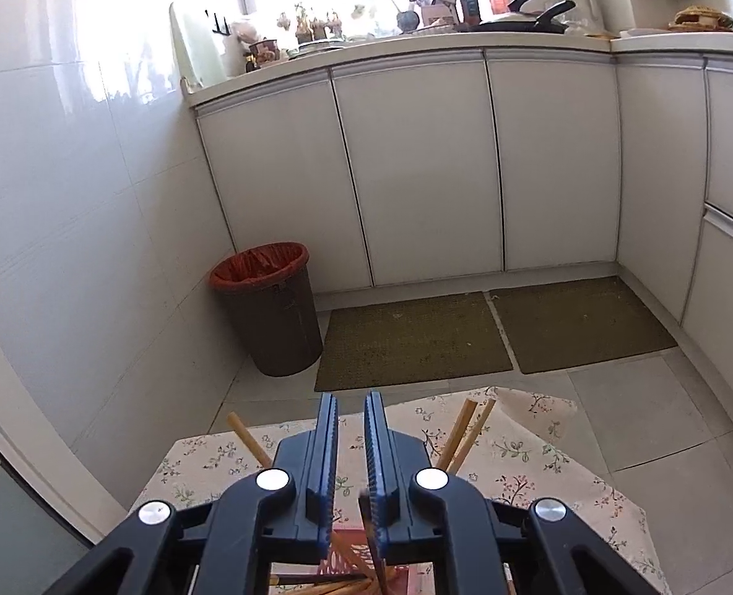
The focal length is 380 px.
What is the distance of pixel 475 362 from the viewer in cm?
91.2

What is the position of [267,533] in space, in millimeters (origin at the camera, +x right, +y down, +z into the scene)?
(-20, 48, 65)

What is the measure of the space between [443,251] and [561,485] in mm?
830

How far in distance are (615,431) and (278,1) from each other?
6.116 ft

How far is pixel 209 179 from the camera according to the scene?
3.253 feet

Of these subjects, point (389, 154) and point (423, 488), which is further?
point (389, 154)

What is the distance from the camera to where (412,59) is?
0.821 metres

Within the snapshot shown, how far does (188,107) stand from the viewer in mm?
883

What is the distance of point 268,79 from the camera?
84.7cm

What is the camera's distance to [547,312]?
3.365 feet

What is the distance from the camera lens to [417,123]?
2.972 feet

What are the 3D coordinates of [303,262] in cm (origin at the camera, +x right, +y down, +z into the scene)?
(-15.1, -8.4, 90.5)

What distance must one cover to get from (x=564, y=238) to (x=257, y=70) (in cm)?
98.7

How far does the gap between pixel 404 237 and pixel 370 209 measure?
0.126m

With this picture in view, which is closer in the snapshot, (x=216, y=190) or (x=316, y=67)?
(x=316, y=67)

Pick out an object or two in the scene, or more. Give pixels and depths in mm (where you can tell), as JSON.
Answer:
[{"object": "holder among wooden chopsticks", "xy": [350, 591], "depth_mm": 217}, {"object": "dark slender stick", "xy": [378, 560]}]

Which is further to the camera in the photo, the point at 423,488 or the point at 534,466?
the point at 534,466

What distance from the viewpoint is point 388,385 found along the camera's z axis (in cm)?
89.7
